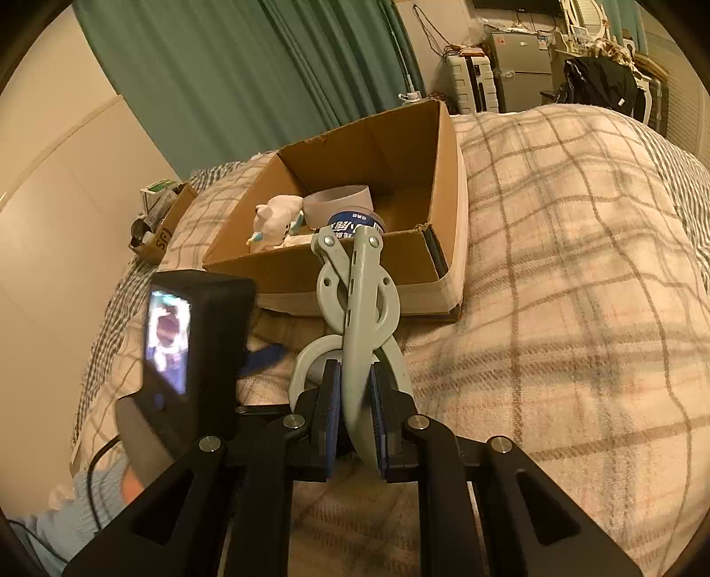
From the viewpoint of this photo, point (316, 104) is 186.9 centimeters away.
Measured from the camera, the scissors near (356, 301) is 11.5 centimeters away.
The distance from the camera to the box near (444, 185) is 15.7 centimeters.
